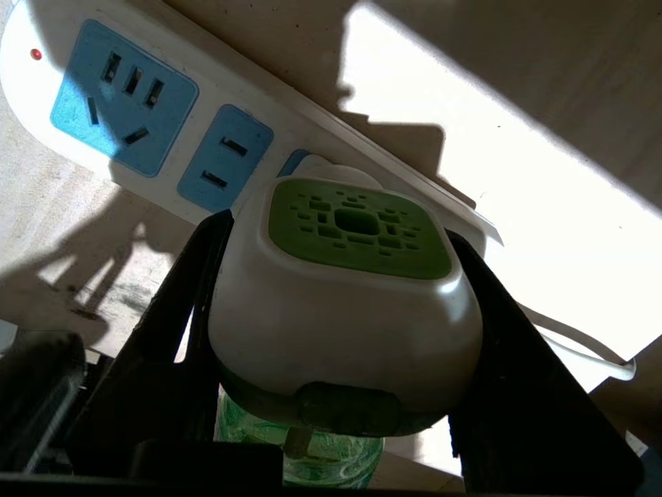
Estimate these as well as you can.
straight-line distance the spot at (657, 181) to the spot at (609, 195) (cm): 2.0
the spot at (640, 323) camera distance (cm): 23.7
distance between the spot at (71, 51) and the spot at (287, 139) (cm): 6.2
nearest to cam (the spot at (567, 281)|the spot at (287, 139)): spot at (287, 139)
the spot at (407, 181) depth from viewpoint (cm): 14.9
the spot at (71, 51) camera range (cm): 11.3
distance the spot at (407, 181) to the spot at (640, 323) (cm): 16.9
